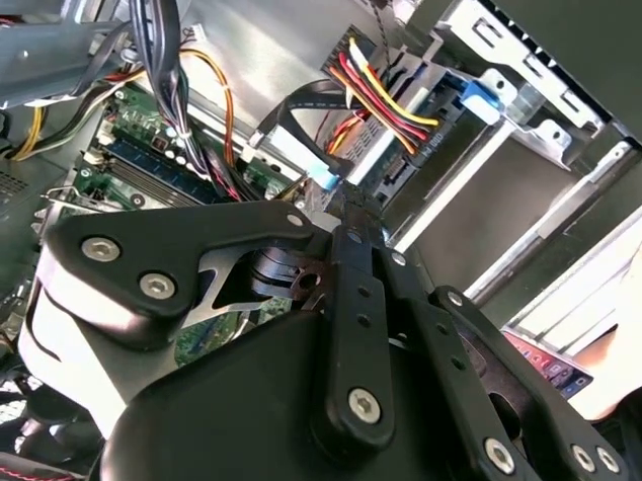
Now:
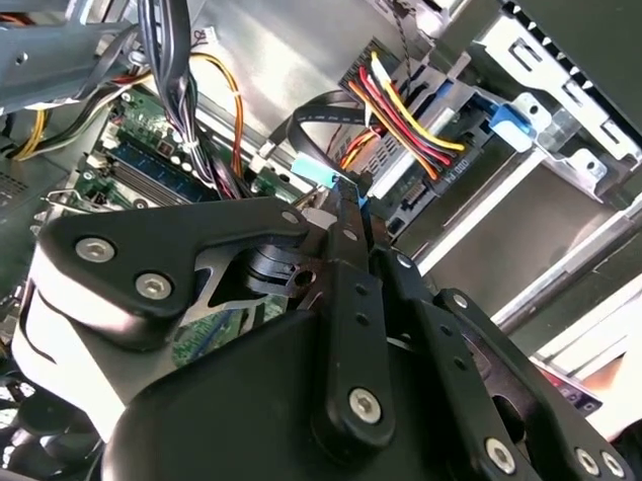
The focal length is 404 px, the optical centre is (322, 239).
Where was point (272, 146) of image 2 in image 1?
[261, 136]
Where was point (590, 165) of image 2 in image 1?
[556, 135]
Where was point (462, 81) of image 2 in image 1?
[435, 63]
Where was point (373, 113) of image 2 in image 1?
[354, 96]
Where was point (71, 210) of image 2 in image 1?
[70, 206]
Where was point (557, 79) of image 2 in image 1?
[518, 54]
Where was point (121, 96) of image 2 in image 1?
[114, 94]
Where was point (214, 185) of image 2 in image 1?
[208, 177]
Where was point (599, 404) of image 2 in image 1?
[591, 379]
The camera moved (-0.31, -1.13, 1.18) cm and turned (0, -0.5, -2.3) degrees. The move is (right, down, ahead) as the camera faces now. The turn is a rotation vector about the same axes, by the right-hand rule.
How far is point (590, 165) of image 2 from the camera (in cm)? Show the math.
Match in image 1: (556, 135)
Lens distortion: small
Without the rotation = (556, 135) rotated by (0, 0.5, 2.3) degrees = (565, 144)
Disparity in x = 565 - 590 = -25 px
Pixels from centre = 565 - 322 = 243 px
Depth = (focal length * move right - pixels from centre * move ahead) / disparity = (404 * (-0.31) - 243 * 1.18) / (-25) = (-125.24 - 286.74) / (-25) = -411.98 / (-25) = 16.5 cm
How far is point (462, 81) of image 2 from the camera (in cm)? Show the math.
Match in image 1: (435, 63)
Lens distortion: small
Without the rotation = (435, 63) rotated by (0, 0.5, 2.3) degrees = (446, 67)
Disparity in x = 446 - 462 = -16 px
Pixels from centre = 446 - 322 = 124 px
Depth = (focal length * move right - pixels from centre * move ahead) / disparity = (404 * (-0.31) - 124 * 1.18) / (-16) = (-125.24 - 146.32) / (-16) = -271.56 / (-16) = 17.0 cm
